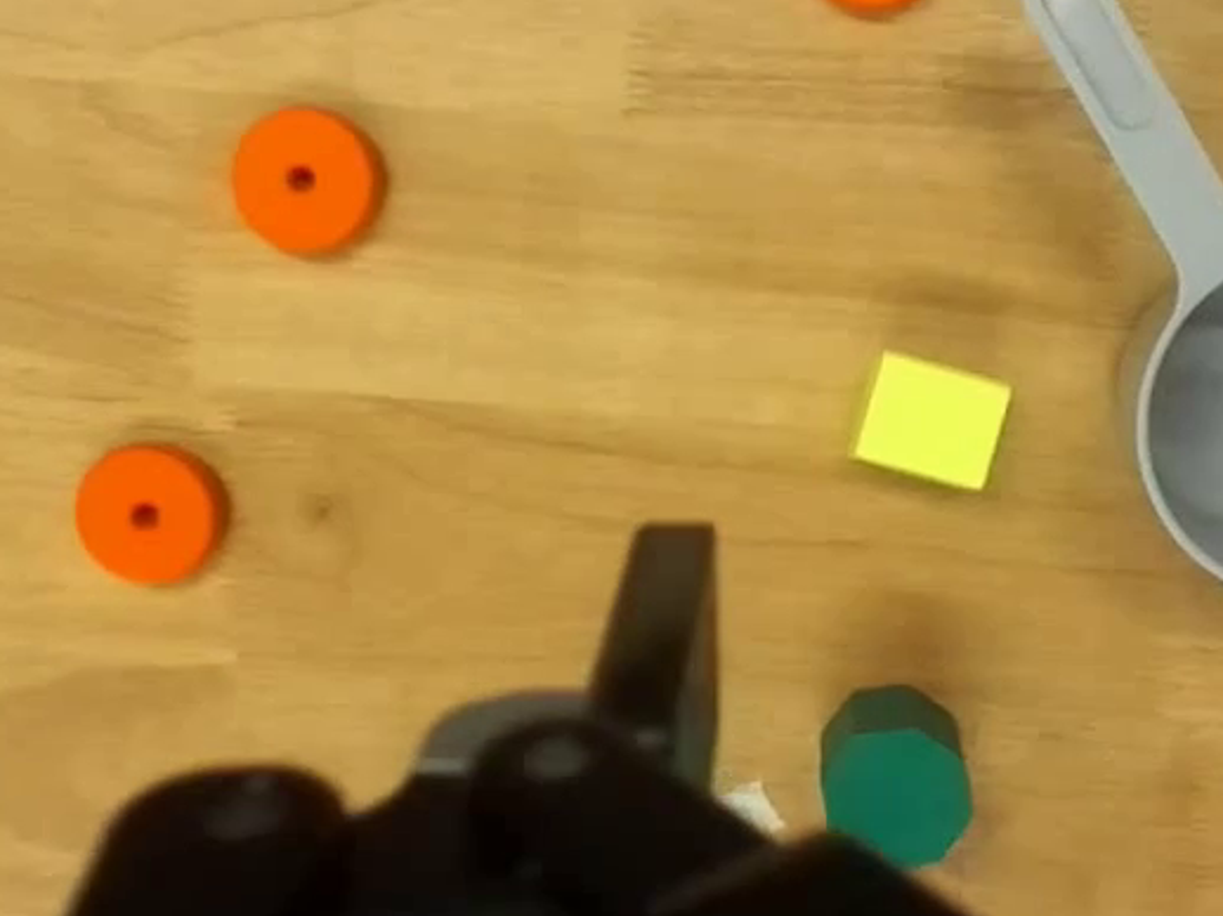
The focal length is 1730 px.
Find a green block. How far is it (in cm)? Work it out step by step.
Position in the image: (893, 737)
Edge pixels: (822, 777), (969, 777)
Apparent size = 969 - 822 = 147 px
Real size ≈ 3.7 cm
Distance = focal length * real size / apparent size = 1730 * 3.7 / 147 = 43.5 cm
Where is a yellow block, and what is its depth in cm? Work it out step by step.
Position in the image: (933, 407)
Edge pixels: (865, 403), (996, 440)
Apparent size = sqrt((996 - 865)^2 + (440 - 403)^2) = 136 px
Real size ≈ 3.5 cm
Distance = focal length * real size / apparent size = 1730 * 3.5 / 136 = 44.5 cm
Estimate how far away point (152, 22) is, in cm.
44.2
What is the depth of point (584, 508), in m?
0.465
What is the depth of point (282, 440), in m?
0.459
